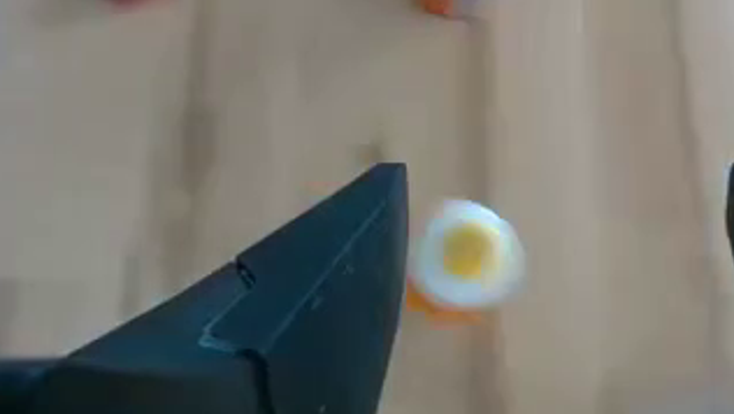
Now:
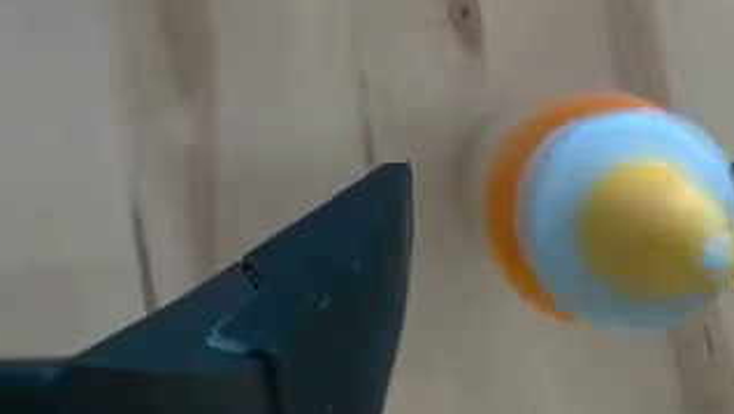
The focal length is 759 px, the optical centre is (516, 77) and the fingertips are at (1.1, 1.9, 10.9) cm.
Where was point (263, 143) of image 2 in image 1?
[234, 223]
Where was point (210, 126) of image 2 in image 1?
[200, 209]
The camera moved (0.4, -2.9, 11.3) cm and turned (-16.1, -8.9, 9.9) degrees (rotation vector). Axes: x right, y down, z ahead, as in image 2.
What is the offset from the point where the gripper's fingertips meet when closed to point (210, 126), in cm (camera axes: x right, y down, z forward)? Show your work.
Match in image 1: (200, 209)
Lens distortion: small
Corrected for the turn = (200, 209) rotated by (16.1, 8.9, -9.9) degrees = (342, 33)
Shift in x = 342 - 210 = 132 px
Pixels from centre = 342 - 516 = -174 px
Depth = (focal length × move right - pixels from centre × move ahead) / shift = (759 × 0.4 - (-174) × 11.3) / 132 = (303.6 - (-1966.2)) / 132 = 2269.8 / 132 = 17.2 cm
Right of the camera = (x - centre x) × depth / focal length = (210 - 516) × 17.2 / 759 = -6.9 cm
Down from the camera = (y - centre y) × depth / focal length = (126 - 77) × 17.2 / 759 = 1.1 cm
From the fingertips = (right, down, depth) - fingertips = (-6.9, 1.1, 17.2) - (1.1, 1.9, 10.9) = (-8.0, -0.8, 6.3) cm
Would closing now pinch that exact spot? no
